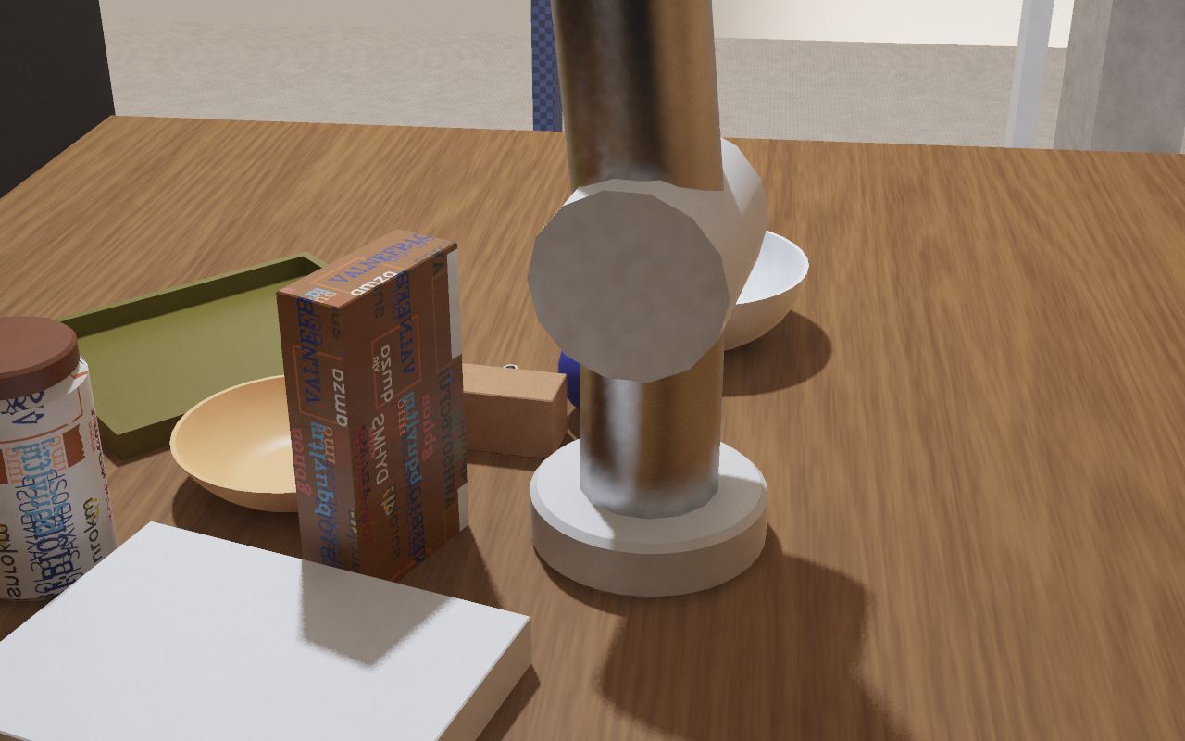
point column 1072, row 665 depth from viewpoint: 764 mm.
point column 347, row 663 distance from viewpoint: 718 mm.
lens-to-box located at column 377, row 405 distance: 773 mm.
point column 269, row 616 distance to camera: 752 mm.
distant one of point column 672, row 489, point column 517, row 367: Point column 517, row 367.
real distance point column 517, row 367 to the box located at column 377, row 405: 296 mm.
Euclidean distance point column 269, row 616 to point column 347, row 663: 58 mm.
